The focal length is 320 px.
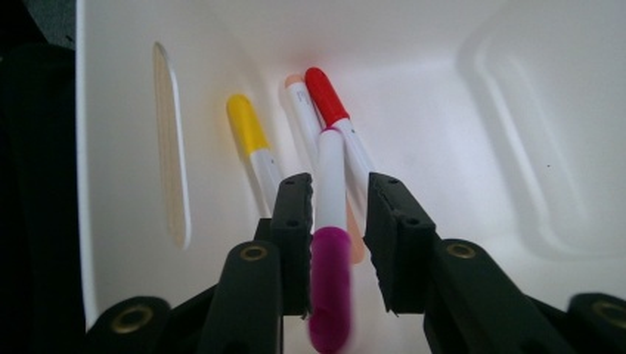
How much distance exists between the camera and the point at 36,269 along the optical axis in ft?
0.77

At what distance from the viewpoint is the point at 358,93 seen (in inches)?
9.39

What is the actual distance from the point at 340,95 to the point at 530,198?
0.501 feet

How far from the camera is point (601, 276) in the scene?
0.21 metres

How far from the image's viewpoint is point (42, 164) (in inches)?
9.95

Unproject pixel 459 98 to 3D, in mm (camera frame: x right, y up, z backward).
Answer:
(111, 60, -242)

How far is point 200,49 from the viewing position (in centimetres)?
16.9

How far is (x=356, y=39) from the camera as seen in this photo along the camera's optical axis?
0.709ft

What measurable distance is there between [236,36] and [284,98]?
0.188 feet

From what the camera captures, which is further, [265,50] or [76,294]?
[76,294]

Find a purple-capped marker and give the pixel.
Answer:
(329, 244)

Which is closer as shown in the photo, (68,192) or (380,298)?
(380,298)

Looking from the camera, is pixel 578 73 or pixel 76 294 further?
pixel 76 294

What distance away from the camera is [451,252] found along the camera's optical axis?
0.07 metres

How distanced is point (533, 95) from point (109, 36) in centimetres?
26.1

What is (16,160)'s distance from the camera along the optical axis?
247 mm

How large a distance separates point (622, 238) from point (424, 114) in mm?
156

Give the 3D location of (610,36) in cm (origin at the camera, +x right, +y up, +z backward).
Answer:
(17.1, 8.1, -18.4)
